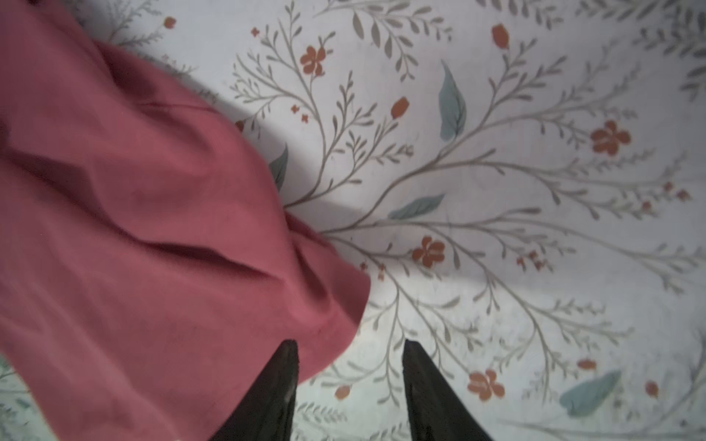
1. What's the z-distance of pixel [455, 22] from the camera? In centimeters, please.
11.1 centimeters
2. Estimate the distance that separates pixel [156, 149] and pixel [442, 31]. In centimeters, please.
14.9 centimeters
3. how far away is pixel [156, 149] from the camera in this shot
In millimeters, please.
125 millimeters
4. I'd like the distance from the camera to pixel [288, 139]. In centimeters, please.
13.0 centimeters
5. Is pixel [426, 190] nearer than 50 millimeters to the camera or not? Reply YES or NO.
NO
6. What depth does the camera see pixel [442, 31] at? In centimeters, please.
11.3 centimeters
